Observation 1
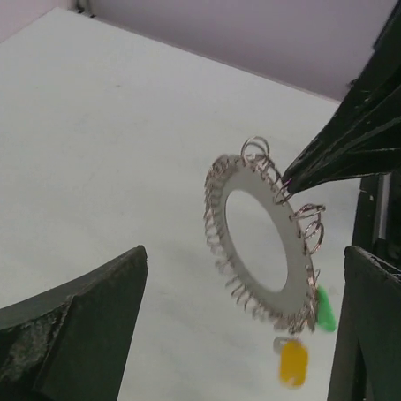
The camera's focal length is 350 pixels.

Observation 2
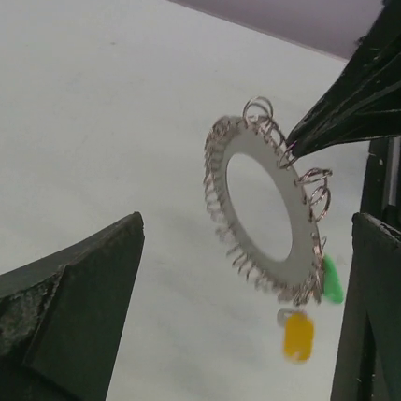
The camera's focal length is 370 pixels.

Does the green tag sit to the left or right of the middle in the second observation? right
